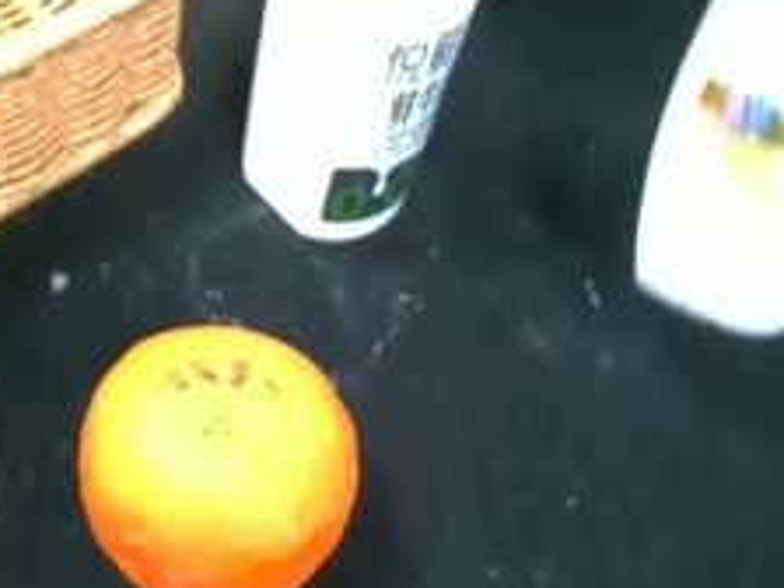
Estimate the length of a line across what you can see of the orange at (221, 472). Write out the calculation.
Real size ≈ 6.8 cm
Opposite edges: (82, 472), (358, 472)
Size in pixels = 358 − 82 = 276 px
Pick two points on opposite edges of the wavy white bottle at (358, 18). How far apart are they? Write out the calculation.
Real size ≈ 5.6 cm
Opposite edges: (269, 4), (462, 36)
Size in pixels = √((462 − 269)² + (36 − 4)²) = 196 px
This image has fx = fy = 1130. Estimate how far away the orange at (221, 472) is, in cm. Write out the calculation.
Distance = focal length × real size ÷ size in pixels = 1130 × 6.8 ÷ 276 = 27.8 cm
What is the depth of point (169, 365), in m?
0.27
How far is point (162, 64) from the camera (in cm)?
37.2
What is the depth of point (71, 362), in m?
0.35
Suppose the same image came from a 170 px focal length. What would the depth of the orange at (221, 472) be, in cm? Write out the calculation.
Distance = focal length × real size ÷ size in pixels = 170 × 6.8 ÷ 276 = 4.2 cm
